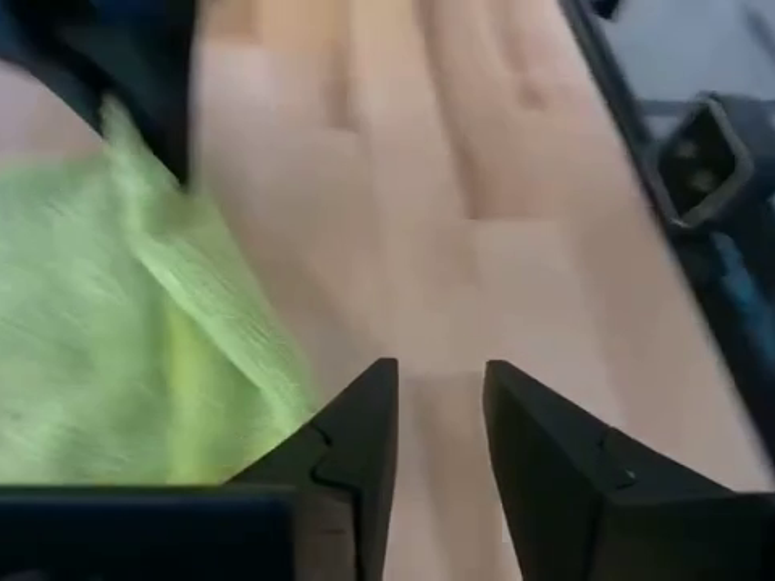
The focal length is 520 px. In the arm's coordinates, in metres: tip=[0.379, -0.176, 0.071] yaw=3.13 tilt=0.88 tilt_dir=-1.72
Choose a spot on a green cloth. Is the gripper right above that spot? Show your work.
Green cloth: pixel (92, 365)
Spot straight below the gripper: (398, 464)
Error right in the picture: about -0.103 m
Error up in the picture: about 0.029 m
Picture right, in the arm's axes = (cos(yaw), sin(yaw)) = (cos(3.13), sin(3.13)) = (-1.000, 0.012)
Picture up, in the arm's axes = (-sin(yaw), cos(yaw)) = (-0.012, -1.000)
Move = error right * picture right + error up * picture up = -0.103 * (-1.000, 0.012) + 0.029 * (-0.012, -1.000) = (0.103, -0.030) m
New position = tip + move = (0.379, -0.176) + (0.103, -0.030) = (0.482, -0.206) m
Length of the move = sqrt(0.103^2 + (-0.030)^2) = 0.107 m
Lined up (within 0.02 m)? 0.107 >= 0.02, so no
